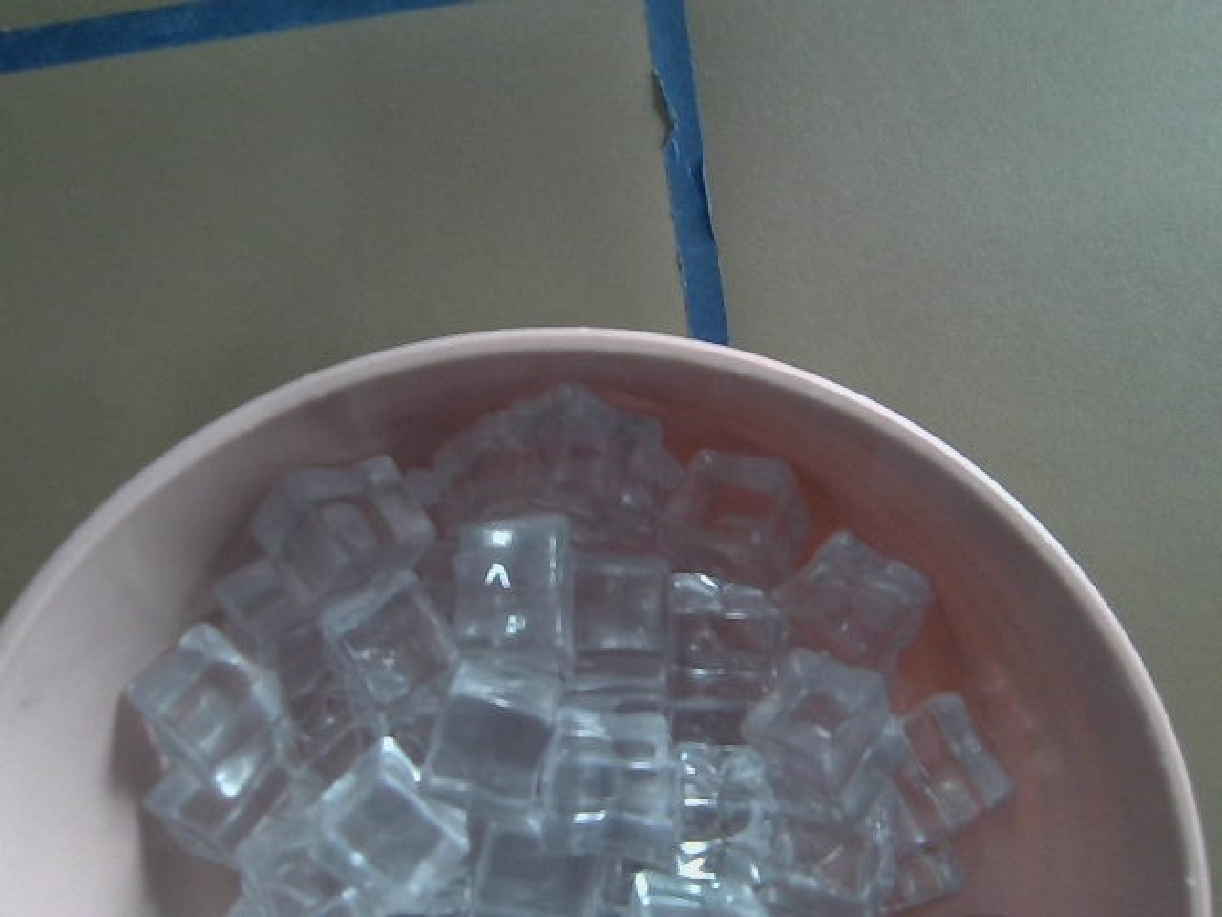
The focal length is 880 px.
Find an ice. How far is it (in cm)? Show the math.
Pixel: (854, 602)
Endpoints: (799, 573), (912, 637)
Size in pixels = √((912 - 799)² + (637 - 573)²) = 130 px
Physical size ≈ 2.7 cm
Distance = focal length × physical size / size in pixels = 880 × 2.7 / 130 = 18.3 cm
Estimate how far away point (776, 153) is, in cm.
22.4
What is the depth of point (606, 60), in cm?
22.2
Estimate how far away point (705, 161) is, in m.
0.224
